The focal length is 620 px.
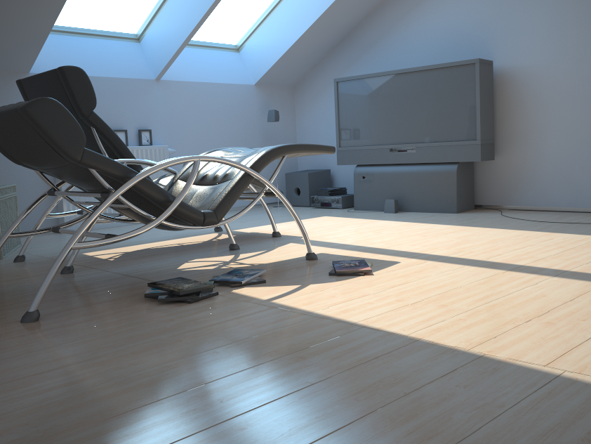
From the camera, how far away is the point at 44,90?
3.98m

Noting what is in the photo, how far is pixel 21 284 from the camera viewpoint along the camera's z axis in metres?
3.49

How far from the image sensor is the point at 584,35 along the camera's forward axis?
214 inches

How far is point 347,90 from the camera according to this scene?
6.73 m

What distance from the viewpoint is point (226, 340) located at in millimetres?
2253

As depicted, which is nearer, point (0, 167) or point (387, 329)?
point (387, 329)

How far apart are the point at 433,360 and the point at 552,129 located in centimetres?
444

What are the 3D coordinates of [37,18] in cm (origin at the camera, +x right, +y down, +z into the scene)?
(-212, -167, 509)

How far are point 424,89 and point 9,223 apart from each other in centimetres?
395

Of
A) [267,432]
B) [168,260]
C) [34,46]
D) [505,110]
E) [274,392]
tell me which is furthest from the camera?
[505,110]

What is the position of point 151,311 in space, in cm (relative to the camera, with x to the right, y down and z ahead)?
(-63, 39, 273)

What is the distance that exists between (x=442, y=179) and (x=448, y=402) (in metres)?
4.66

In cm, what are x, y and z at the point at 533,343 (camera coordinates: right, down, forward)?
(78, 40, 205)

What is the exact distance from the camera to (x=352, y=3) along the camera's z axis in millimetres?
6696

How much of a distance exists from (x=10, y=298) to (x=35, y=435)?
5.81 ft

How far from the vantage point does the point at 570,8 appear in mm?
5485

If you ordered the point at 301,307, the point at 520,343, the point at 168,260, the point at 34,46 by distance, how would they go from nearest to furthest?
the point at 520,343
the point at 301,307
the point at 168,260
the point at 34,46

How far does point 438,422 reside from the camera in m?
1.51

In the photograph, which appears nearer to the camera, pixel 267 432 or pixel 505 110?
pixel 267 432

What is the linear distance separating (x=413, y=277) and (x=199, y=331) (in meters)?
1.25

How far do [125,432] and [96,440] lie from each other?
0.07m

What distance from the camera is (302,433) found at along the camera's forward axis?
1485 mm
